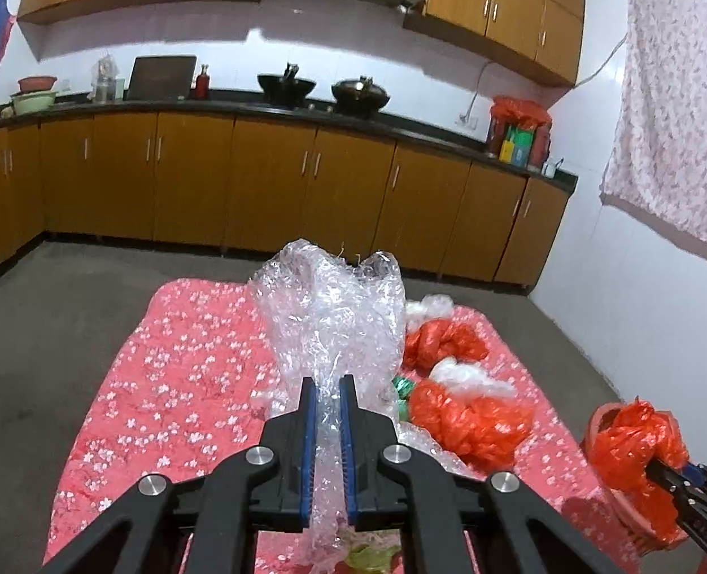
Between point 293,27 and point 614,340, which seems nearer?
point 614,340

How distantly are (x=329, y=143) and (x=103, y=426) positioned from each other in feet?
4.924

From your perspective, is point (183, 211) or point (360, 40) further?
point (360, 40)

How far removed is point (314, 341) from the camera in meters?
0.125

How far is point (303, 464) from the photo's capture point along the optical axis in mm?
74

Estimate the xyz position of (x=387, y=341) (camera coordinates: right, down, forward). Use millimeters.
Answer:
(13, 21, 133)

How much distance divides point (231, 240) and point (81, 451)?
1.546 m

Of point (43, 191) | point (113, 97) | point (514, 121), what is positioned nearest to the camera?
point (43, 191)

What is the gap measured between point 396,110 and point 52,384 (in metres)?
2.223

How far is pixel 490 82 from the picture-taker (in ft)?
6.387

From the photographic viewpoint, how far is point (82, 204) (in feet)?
4.558

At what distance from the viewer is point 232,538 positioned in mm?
46

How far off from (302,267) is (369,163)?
1.556 meters

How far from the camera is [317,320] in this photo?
130mm

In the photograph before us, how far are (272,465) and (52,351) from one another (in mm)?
1287

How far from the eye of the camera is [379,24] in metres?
1.694

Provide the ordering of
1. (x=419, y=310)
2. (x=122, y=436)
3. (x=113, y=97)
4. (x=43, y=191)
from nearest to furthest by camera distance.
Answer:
(x=122, y=436), (x=419, y=310), (x=43, y=191), (x=113, y=97)

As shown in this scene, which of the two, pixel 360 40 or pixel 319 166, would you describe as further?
pixel 360 40

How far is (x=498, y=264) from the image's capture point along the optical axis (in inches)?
77.36

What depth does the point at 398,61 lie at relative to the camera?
5.988ft

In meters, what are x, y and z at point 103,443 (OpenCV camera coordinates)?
(-0.217, 0.137, 0.223)

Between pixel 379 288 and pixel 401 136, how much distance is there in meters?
1.586

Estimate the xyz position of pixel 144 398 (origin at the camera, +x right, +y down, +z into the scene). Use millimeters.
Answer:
(-204, 109, 286)
